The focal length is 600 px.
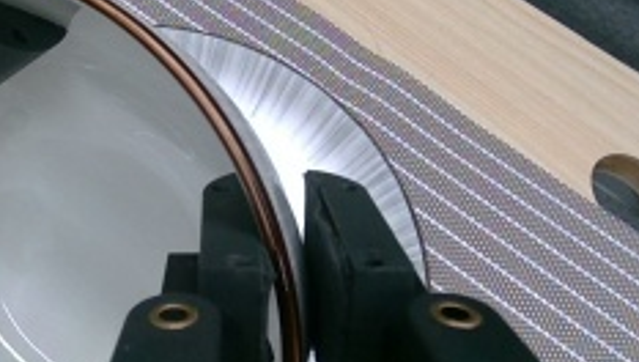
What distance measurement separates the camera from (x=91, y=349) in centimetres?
12.5

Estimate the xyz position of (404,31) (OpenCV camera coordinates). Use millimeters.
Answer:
(42, -77, 318)

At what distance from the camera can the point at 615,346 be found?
264 millimetres

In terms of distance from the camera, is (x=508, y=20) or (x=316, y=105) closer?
(x=316, y=105)

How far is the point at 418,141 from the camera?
283mm

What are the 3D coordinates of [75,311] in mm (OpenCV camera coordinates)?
(-54, 29, 127)

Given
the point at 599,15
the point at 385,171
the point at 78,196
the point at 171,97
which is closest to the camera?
the point at 171,97

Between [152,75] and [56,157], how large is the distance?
39 mm

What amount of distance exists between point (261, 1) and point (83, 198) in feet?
0.638

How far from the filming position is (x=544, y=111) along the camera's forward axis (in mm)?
321

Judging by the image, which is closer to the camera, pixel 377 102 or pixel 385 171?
pixel 385 171

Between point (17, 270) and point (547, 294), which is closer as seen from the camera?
point (17, 270)

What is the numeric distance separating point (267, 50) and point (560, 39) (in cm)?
17.4

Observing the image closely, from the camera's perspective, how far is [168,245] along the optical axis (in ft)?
0.417

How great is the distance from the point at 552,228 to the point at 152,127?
0.714 ft

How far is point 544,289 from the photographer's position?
0.873 ft

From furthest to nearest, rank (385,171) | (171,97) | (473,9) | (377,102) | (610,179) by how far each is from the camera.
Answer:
(473,9) > (610,179) > (377,102) > (385,171) > (171,97)

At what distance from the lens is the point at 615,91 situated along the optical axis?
1.135 ft

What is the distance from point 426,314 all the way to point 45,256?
0.311ft

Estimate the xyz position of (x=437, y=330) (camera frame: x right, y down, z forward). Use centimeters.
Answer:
(1.2, 1.6, 6.5)

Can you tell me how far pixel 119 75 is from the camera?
103mm

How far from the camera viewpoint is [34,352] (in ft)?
0.403

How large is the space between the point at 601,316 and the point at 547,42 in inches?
6.11
